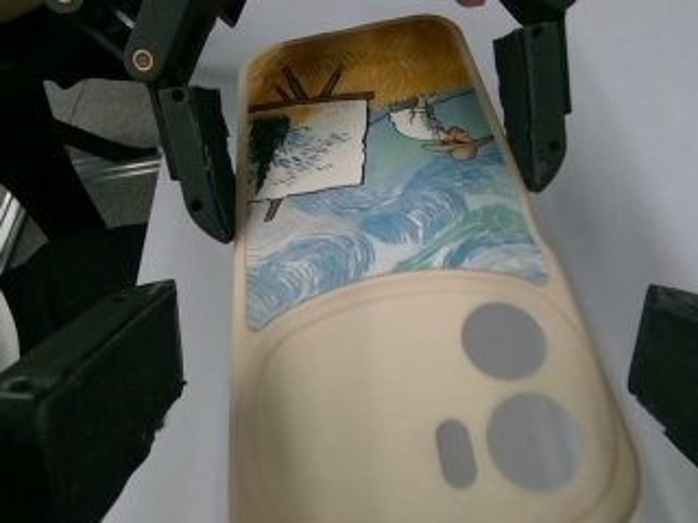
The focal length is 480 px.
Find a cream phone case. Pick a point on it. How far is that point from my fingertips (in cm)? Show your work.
Where the fingertips would meet: at (394, 288), depth ≈ 11.2 cm
Cream phone case: at (426, 408), depth ≈ 10.0 cm
Forward = object depth - fingertip depth = 10.0 - 11.2 = -1.2 cm
Right of the fingertips ≈ 0.6 cm
Down from the fingertips ≈ 2.5 cm
Total distance = √(forward² + right² + down²) = √((-1.2)² + 0.6² + 2.5²) = 2.8 cm
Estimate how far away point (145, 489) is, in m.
0.192
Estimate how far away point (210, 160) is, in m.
0.121
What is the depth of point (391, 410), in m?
0.100
